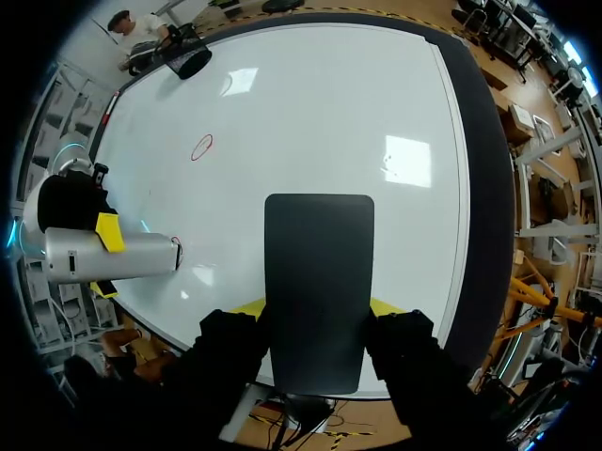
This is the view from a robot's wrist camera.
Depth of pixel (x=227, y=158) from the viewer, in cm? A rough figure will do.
I'd say 22 cm.
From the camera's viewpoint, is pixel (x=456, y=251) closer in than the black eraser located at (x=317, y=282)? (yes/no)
no
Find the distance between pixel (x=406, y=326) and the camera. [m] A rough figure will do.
It's about 0.07 m away.
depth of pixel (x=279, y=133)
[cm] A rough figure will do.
Estimated at 21 cm.
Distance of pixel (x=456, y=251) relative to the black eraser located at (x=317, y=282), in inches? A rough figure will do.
About 7 in.
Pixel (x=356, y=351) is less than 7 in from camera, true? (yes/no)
yes
